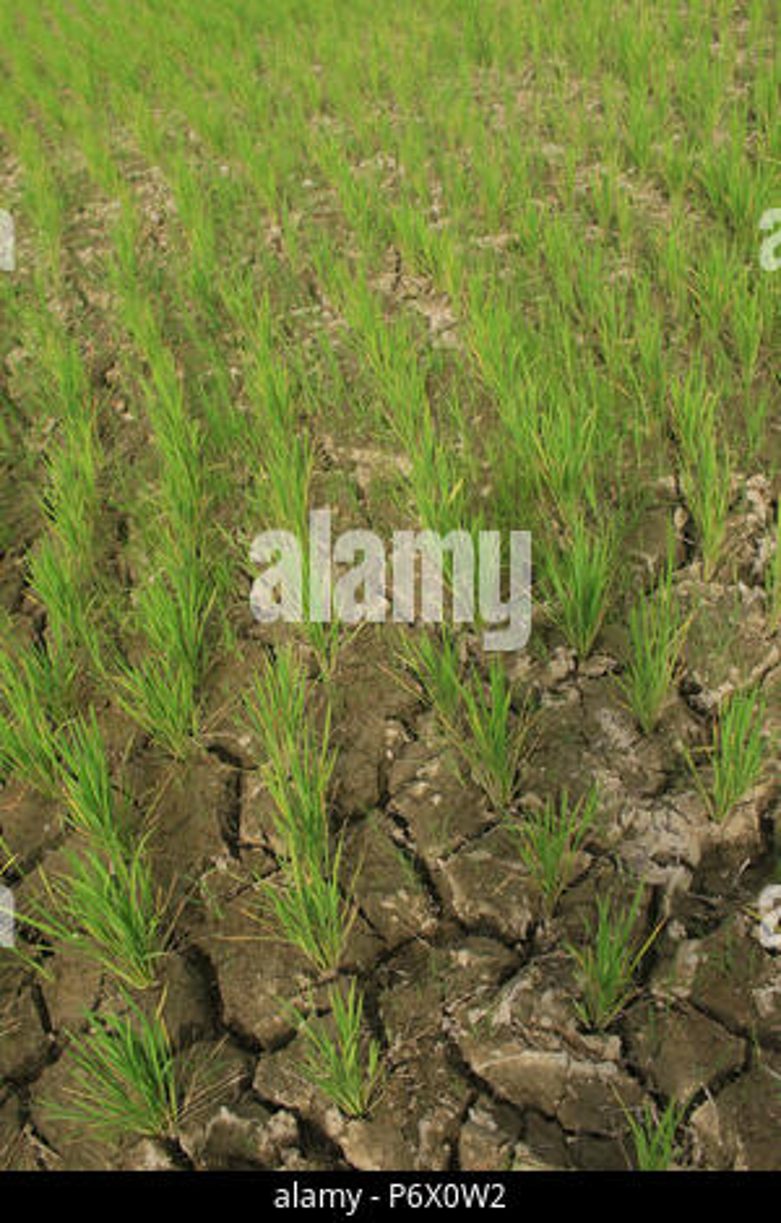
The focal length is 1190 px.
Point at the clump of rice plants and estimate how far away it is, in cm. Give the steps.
Pixel: (654, 651)
Opposite edges: (644, 732), (670, 560)
Size in the image = √((670 - 644)² + (732 - 560)²) = 174 px
Physical size ≈ 25.0 cm
Depth = focal length × physical size / size in the image = 1190 × 25.0 / 174 = 171.0 cm
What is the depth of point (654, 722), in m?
1.742
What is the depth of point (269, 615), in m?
2.004
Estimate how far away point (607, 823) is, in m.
1.640
